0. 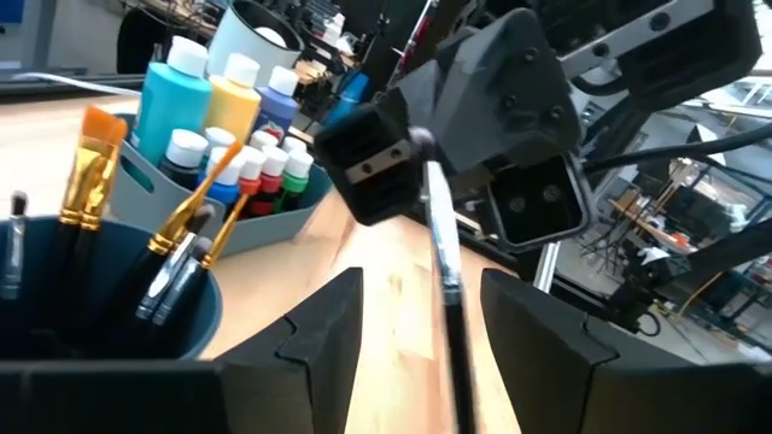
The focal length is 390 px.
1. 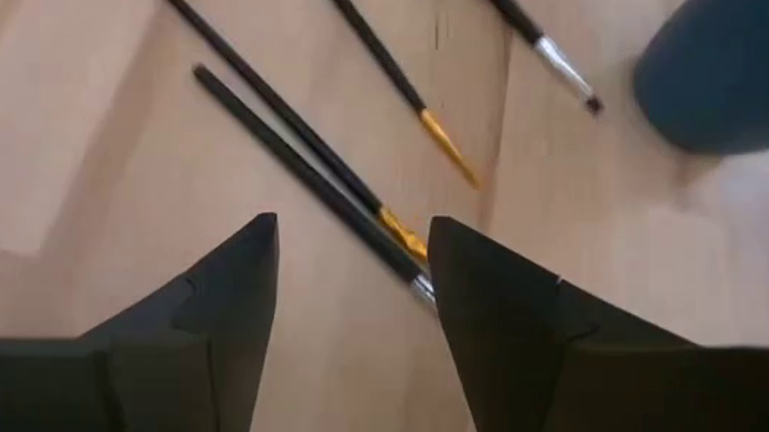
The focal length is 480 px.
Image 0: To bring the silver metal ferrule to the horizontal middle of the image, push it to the right.
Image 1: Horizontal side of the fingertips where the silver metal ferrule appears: right
